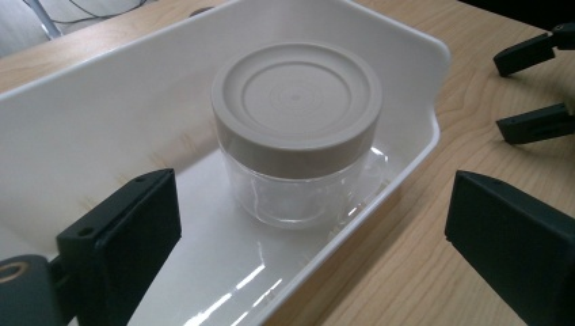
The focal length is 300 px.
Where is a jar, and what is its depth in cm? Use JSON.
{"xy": [299, 98], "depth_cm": 13.8}
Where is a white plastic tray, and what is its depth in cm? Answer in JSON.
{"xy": [109, 121], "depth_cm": 17.0}
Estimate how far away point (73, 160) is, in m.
0.168
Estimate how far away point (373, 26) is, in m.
0.178
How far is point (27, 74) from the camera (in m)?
0.301
